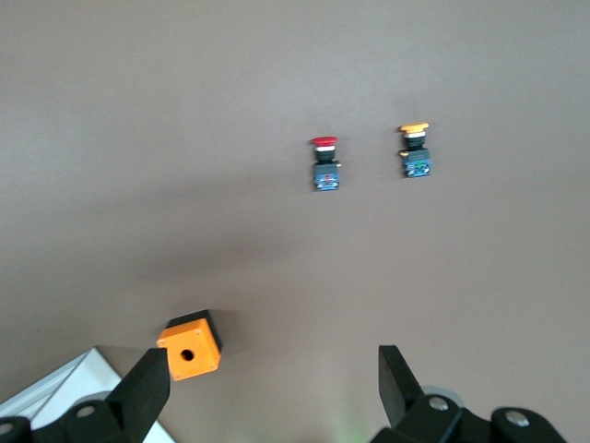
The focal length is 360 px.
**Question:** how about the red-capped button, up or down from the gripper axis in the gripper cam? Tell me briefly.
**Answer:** The answer is up.

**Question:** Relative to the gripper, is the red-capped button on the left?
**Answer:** no

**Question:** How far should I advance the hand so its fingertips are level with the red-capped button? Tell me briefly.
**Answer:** Estimated 375 mm.

